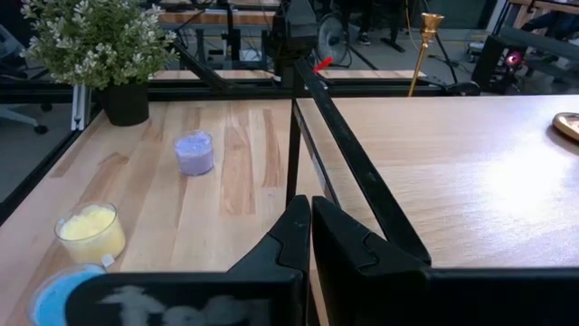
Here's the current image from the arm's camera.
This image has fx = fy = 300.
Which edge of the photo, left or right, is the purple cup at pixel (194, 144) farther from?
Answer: Right
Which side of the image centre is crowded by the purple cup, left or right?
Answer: Left
